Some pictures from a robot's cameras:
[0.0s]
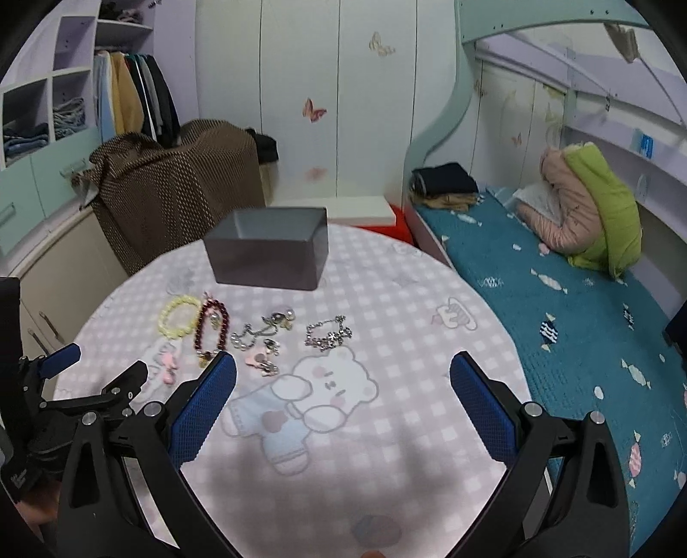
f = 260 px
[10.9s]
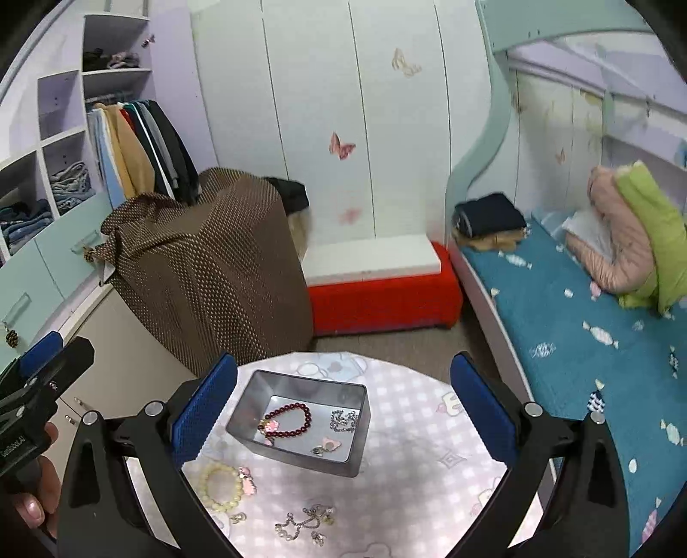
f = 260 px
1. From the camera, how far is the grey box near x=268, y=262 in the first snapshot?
0.296 m
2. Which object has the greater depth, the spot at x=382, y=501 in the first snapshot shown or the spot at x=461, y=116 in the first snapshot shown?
The spot at x=461, y=116 in the first snapshot shown
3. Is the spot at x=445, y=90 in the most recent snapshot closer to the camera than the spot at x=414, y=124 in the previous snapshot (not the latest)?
Yes
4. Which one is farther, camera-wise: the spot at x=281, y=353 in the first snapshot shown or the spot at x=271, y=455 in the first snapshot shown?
The spot at x=281, y=353 in the first snapshot shown
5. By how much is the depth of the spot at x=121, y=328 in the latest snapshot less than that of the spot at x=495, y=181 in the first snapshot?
0.724 m
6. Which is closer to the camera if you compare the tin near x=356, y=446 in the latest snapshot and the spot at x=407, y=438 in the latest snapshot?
The tin near x=356, y=446 in the latest snapshot
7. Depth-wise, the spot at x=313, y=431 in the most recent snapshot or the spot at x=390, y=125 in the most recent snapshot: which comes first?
The spot at x=313, y=431 in the most recent snapshot
